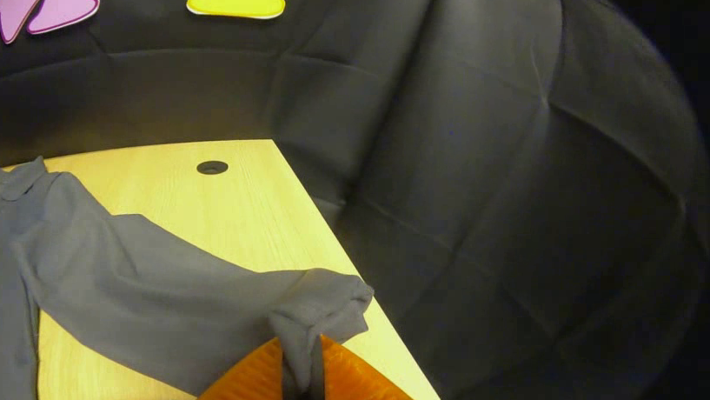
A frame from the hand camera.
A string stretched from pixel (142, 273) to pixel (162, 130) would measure 0.422 meters.
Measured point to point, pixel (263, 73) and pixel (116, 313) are 0.515 meters apart.
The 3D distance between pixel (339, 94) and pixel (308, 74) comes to 0.084 meters.
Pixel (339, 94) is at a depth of 0.568 meters.
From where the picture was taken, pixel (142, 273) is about 0.175 meters away.
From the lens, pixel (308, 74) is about 0.521 meters away.
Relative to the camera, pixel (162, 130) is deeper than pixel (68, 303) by 0.342 meters.
